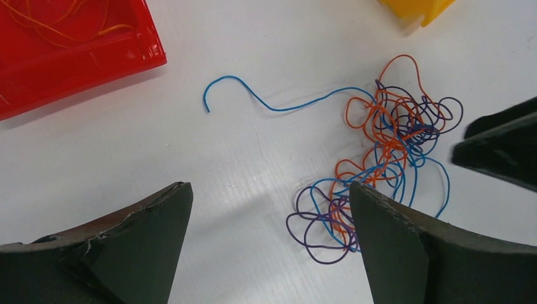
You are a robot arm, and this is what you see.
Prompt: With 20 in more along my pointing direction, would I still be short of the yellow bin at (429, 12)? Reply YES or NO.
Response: NO

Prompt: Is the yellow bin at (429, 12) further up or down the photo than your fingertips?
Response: up

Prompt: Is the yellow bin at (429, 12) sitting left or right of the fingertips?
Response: right

